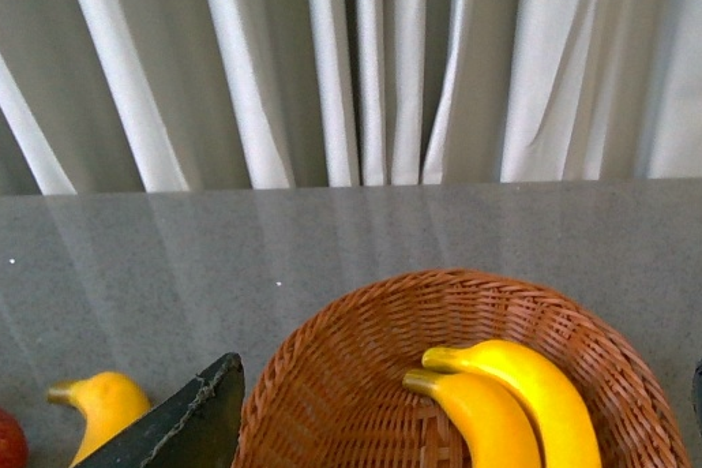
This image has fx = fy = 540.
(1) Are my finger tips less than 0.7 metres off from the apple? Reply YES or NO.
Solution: YES
